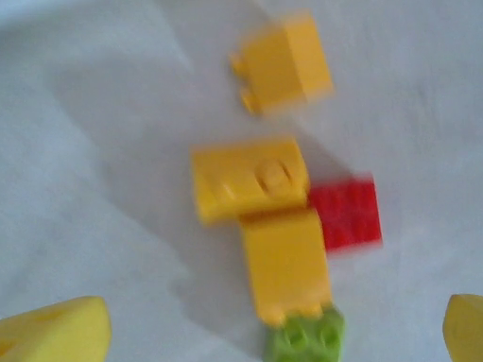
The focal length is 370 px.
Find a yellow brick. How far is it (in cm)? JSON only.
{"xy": [285, 264], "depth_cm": 14.9}
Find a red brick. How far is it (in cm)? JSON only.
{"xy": [347, 214], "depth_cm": 16.3}
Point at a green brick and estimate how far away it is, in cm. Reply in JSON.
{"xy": [304, 349], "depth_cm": 16.5}
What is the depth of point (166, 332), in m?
0.17
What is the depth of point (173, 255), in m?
0.17
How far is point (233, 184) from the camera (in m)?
0.14
